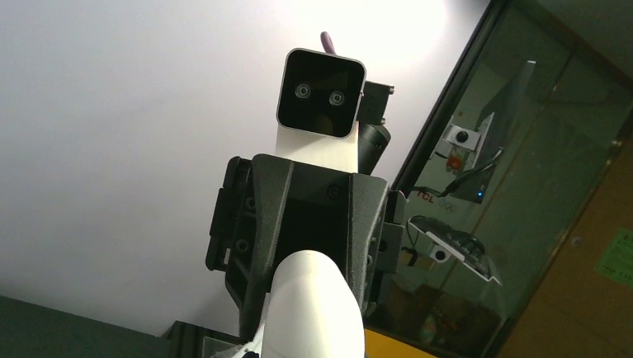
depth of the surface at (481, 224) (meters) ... 3.11
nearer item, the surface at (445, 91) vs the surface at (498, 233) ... surface at (445, 91)
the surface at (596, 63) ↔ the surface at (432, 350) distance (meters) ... 2.87
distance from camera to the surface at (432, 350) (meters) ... 3.37
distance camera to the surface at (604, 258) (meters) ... 3.06
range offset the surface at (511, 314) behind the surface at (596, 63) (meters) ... 0.51
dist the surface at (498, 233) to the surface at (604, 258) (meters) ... 0.85
